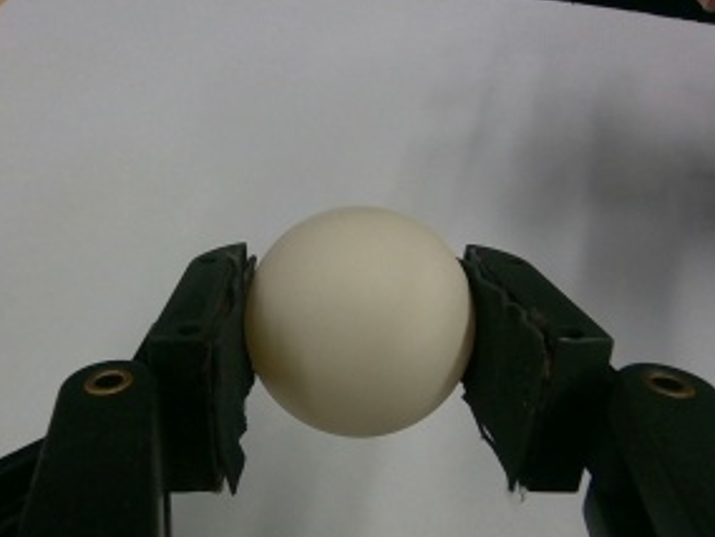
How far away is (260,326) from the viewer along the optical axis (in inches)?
3.07

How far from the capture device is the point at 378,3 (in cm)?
36.4

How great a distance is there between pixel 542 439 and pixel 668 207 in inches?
9.61

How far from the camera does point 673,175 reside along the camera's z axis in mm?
286

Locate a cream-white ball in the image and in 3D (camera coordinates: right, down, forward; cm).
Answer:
(358, 318), at (0.0, 0.7, 7.2)

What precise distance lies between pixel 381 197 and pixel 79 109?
18.3cm

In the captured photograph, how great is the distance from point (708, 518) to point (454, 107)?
283 mm

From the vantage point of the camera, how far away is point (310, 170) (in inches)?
11.03

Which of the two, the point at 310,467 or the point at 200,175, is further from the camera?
the point at 200,175

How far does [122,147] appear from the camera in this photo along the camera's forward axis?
28.5cm

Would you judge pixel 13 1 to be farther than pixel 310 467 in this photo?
Yes

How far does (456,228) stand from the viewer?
0.862ft

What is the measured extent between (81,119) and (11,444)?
184 mm

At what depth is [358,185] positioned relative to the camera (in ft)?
0.903

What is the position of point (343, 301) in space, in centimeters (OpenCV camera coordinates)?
(-0.2, 0.4, 7.2)

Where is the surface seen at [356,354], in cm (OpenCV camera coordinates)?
(0.0, 1.1, 7.2)

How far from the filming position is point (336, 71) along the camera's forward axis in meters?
0.324

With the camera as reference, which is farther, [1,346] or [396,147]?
[396,147]
